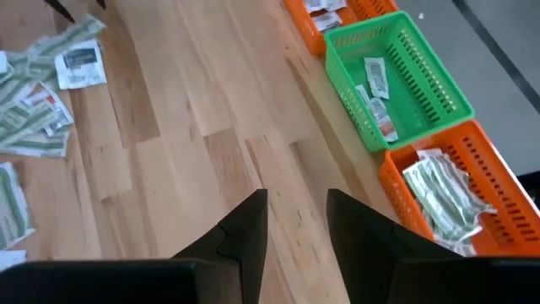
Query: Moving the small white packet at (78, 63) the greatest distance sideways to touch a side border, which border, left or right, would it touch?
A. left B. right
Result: B. right
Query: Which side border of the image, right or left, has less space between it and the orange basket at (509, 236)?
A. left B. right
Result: B. right
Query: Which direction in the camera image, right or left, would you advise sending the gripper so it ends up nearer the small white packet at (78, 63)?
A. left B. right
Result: A. left
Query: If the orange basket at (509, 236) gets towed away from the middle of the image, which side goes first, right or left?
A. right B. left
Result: A. right
